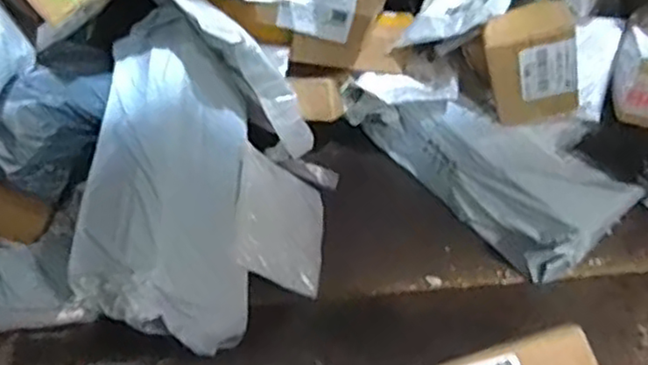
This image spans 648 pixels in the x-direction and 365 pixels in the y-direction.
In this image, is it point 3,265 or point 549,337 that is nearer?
point 549,337

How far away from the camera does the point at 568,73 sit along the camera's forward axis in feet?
2.241

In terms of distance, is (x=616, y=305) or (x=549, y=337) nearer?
(x=549, y=337)

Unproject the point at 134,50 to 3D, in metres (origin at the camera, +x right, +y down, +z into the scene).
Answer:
(-0.192, -0.134, 0.685)

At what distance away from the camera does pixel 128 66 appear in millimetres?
680

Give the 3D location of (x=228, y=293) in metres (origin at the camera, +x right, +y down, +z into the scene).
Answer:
(-0.087, 0.100, 0.620)

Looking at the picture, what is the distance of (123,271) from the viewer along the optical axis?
547 mm

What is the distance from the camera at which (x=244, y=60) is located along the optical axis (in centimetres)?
62.6

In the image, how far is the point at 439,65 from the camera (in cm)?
75.2

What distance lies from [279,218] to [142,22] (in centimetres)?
24.8

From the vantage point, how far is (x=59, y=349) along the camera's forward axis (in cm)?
63.8

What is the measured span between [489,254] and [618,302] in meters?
0.138

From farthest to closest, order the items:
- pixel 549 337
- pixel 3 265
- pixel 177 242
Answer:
pixel 3 265 > pixel 177 242 > pixel 549 337

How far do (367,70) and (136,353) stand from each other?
373 millimetres

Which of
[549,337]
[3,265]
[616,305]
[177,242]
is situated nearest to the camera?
[549,337]

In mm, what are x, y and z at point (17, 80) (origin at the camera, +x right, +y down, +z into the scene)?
(-283, -94, 621)

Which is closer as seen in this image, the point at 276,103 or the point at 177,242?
the point at 177,242

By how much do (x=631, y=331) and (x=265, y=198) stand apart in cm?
38.1

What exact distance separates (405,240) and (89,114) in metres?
0.371

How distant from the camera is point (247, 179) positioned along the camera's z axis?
2.324 feet

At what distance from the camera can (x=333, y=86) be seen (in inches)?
29.81

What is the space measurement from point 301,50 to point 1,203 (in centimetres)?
34.6

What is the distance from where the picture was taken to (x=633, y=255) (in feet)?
2.633
